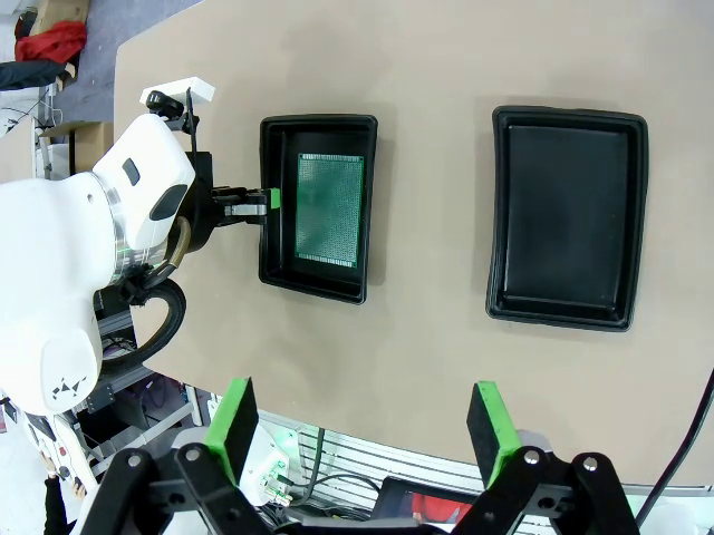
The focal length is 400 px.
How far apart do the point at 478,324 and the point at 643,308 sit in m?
0.172

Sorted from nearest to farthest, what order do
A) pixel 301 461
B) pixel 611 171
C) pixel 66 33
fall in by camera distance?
pixel 611 171, pixel 301 461, pixel 66 33

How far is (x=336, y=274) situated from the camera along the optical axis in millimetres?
447

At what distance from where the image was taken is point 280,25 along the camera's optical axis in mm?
399

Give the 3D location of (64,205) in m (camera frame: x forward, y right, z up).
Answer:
(0.201, -0.183, 0.046)

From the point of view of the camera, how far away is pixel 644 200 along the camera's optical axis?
0.271 metres

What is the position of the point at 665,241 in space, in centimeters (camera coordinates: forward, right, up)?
(29.1, 28.8, 3.5)

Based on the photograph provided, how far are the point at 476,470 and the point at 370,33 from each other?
63.8cm

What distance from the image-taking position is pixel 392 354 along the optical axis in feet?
1.452

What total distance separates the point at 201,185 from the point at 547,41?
336 millimetres

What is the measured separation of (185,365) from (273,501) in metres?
0.363

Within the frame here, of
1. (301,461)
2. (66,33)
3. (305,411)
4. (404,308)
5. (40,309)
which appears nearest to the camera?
(40,309)

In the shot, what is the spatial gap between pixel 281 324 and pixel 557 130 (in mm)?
385

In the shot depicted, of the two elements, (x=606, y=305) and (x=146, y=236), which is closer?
(x=146, y=236)

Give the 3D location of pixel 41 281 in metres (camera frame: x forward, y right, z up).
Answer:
(0.186, -0.187, -0.002)

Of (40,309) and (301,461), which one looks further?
(301,461)

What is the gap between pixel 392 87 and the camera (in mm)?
369

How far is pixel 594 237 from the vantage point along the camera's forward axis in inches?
12.72

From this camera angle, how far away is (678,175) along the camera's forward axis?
0.890ft

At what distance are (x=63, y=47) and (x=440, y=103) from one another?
260.2cm

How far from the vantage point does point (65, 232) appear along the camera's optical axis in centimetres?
19.9

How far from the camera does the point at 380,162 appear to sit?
1.294ft

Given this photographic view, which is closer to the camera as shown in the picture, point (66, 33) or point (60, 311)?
point (60, 311)
